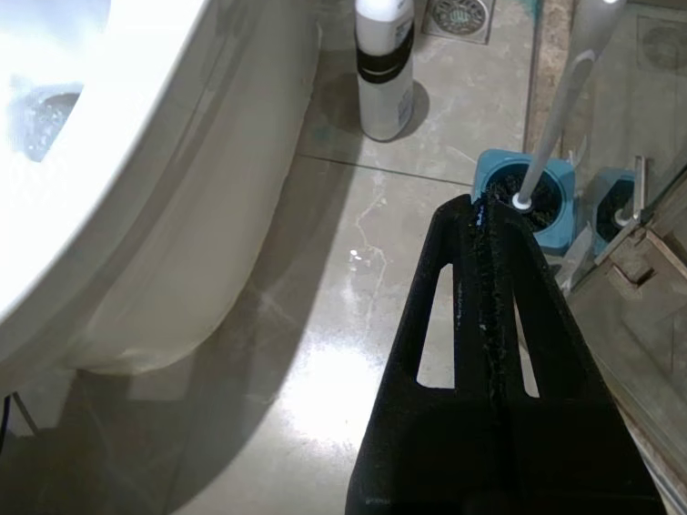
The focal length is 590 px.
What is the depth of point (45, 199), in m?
0.30
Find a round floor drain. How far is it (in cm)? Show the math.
Location: (459, 11)
Edge pixels: (432, 14), (485, 14)
Apparent size = 485 − 432 = 53 px
True size ≈ 7.8 cm
Depth = focal length × true size / apparent size = 590 × 7.8 / 53 = 86.8 cm
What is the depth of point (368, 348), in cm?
67.7
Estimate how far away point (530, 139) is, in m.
0.74
